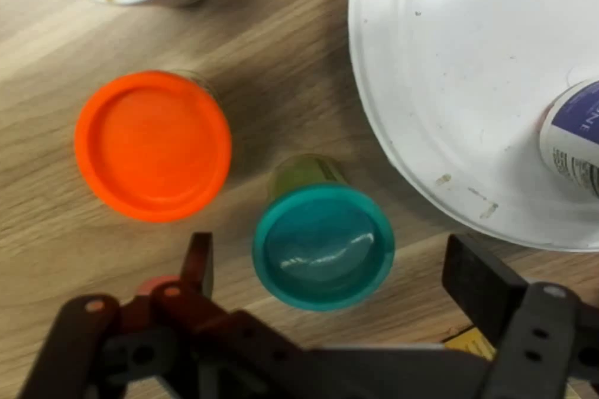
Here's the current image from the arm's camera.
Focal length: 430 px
Q1. Could a parallel gripper set to 6.5 centimeters close around the orange-lidded tub at x=153, y=146? Answer yes or no.
A1. Yes.

Q2. The green-lidded tub at x=324, y=246 width, in centimetres?
A2. 5.0

Q3. Could you estimate how far the green-lidded tub at x=324, y=246 is from the camera, in centimetres?
A3. 15.9

